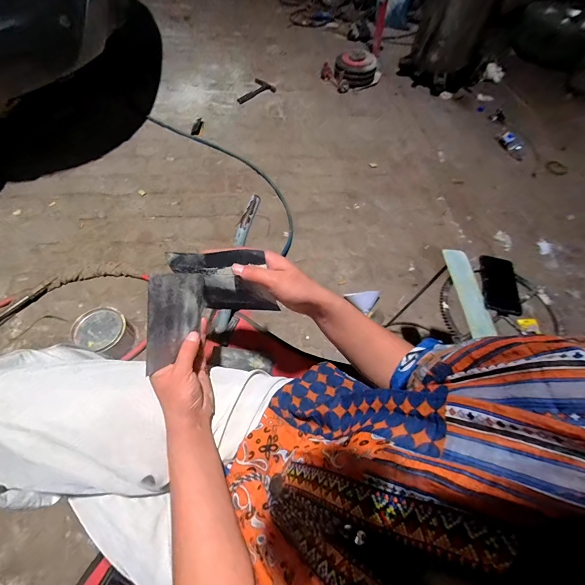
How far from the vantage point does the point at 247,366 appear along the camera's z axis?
580 mm

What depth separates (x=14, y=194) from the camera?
1.243 meters

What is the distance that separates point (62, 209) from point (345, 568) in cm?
148.7

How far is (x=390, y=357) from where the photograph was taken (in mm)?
421

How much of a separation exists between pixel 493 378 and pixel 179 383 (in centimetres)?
32.3

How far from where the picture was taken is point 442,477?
0.677 ft

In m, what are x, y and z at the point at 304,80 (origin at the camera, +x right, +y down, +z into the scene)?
(0.073, -1.254, 1.786)

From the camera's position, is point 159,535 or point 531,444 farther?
point 159,535

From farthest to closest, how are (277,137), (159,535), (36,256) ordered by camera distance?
1. (277,137)
2. (36,256)
3. (159,535)

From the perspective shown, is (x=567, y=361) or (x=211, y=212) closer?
(x=567, y=361)

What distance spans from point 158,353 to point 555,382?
0.377m

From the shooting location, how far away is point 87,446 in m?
0.334

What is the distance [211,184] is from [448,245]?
1.050m

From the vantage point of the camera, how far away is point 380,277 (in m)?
1.142

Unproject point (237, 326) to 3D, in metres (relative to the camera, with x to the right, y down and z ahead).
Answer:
(-0.107, 0.065, 0.585)

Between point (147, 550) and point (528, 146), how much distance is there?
77.54 inches

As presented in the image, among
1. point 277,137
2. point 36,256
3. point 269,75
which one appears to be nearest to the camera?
point 36,256

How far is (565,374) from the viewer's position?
0.649 feet

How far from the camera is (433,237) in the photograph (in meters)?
1.246

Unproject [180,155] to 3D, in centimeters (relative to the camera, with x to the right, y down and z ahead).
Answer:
(-52.1, -64.0, 141.2)

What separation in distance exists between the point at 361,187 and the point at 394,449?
1298 mm

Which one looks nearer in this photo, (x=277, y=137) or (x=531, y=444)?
(x=531, y=444)

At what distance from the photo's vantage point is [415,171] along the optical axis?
1.402 m
